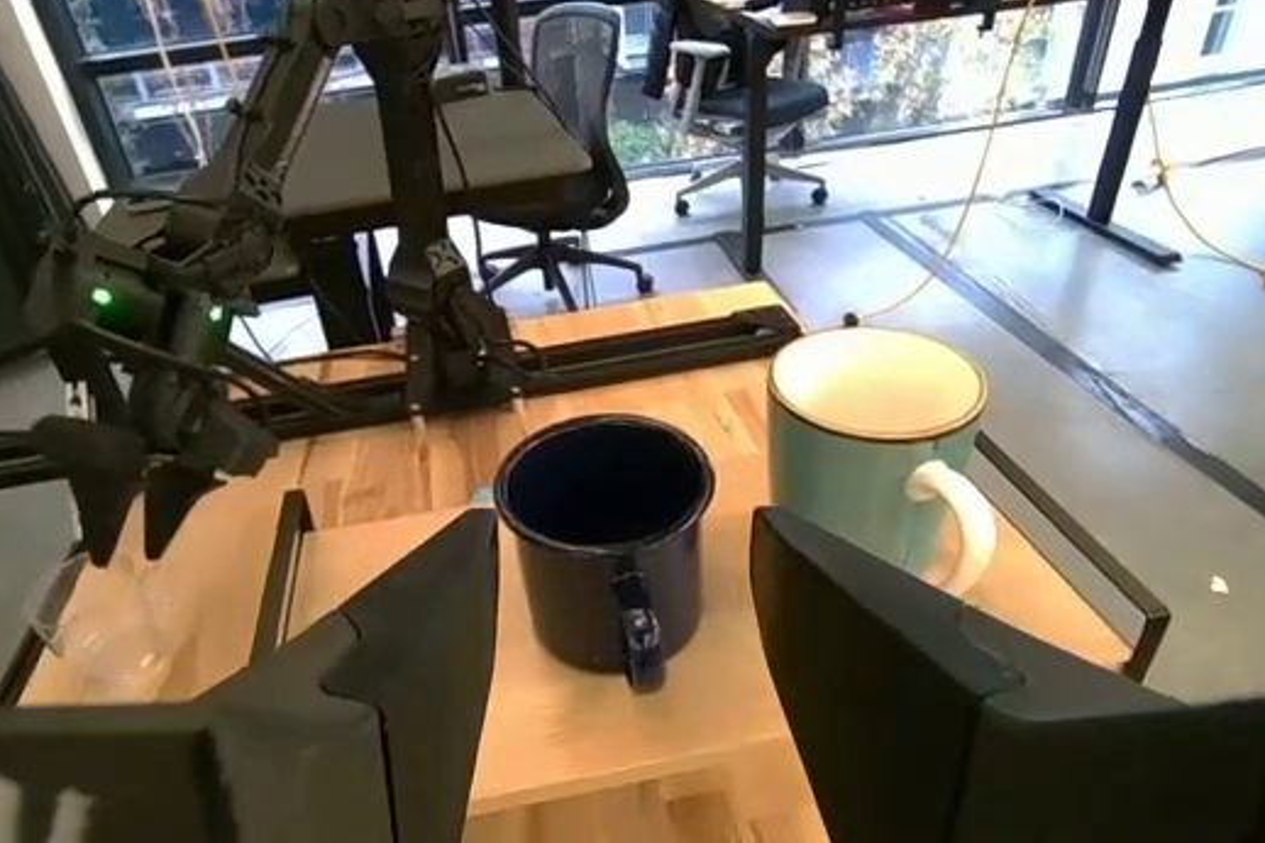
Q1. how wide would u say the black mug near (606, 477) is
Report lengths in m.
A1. 0.082 meters

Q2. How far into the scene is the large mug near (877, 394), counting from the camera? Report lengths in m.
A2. 0.351 meters

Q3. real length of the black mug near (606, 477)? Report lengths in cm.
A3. 12.4 centimeters

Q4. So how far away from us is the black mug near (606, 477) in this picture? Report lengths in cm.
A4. 41.5 centimeters

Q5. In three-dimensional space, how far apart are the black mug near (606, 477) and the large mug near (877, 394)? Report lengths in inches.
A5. 5.5 inches

